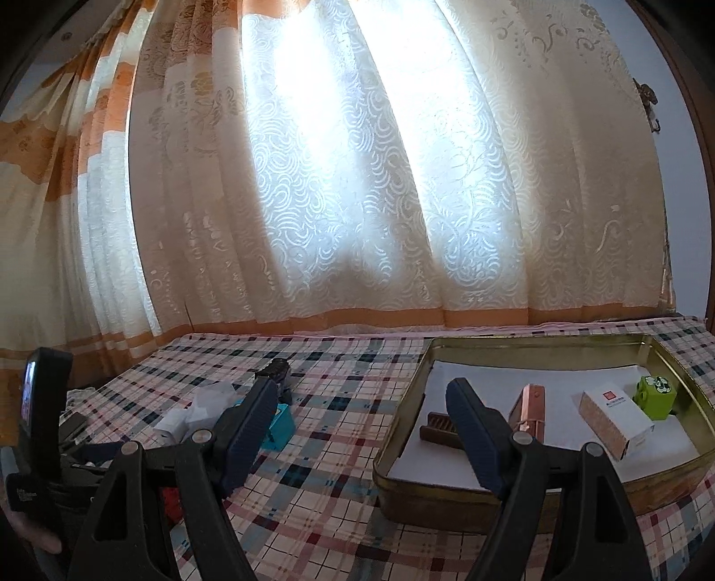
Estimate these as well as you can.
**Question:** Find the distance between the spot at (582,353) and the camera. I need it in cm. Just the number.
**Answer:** 23.3

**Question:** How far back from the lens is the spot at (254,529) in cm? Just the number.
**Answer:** 14.1

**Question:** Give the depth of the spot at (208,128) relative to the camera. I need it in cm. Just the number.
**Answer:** 40.7

